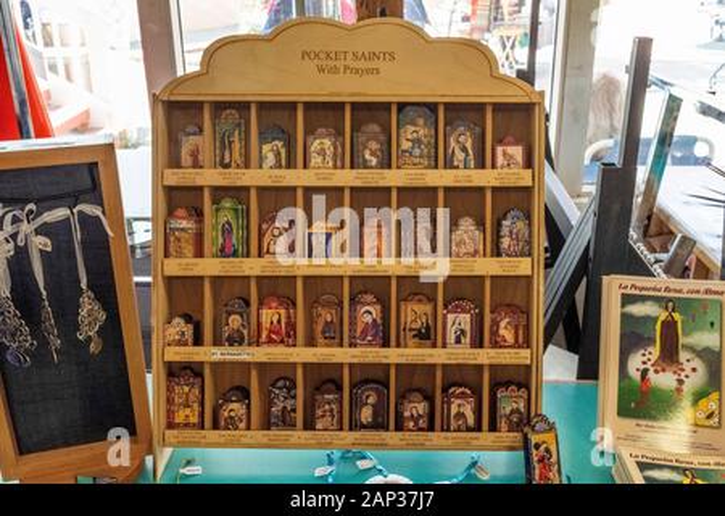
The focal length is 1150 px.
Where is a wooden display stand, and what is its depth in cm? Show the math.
Pixel: (347, 100)
Opposite edges: (331, 445), (360, 23)
Apparent span = √((360 − 331)² + (445 − 23)²) = 423 px
True span ≈ 64.0 cm
Depth = focal length × true span ÷ apparent span = 1150 × 64.0 ÷ 423 = 174.0 cm
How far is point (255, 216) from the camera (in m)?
1.740
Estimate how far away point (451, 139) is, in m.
1.737
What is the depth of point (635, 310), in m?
1.755
